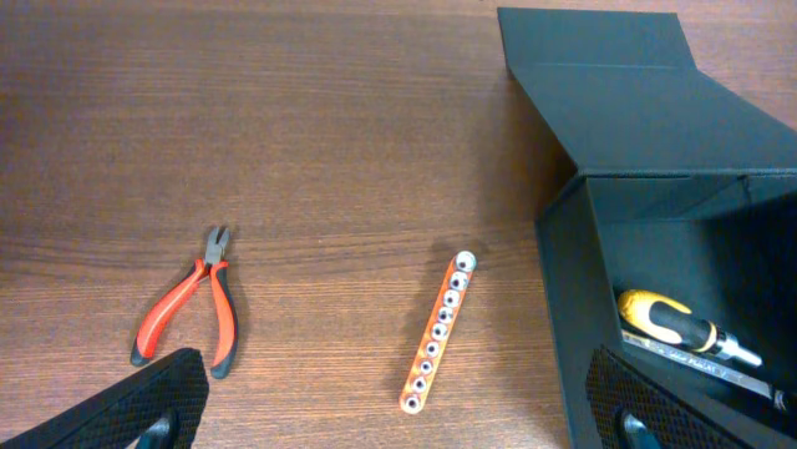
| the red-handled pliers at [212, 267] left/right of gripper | Left |
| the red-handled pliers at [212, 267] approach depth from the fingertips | 18.0 cm |
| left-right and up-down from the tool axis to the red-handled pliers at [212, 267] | Left by 13.7 cm / down by 8.5 cm |
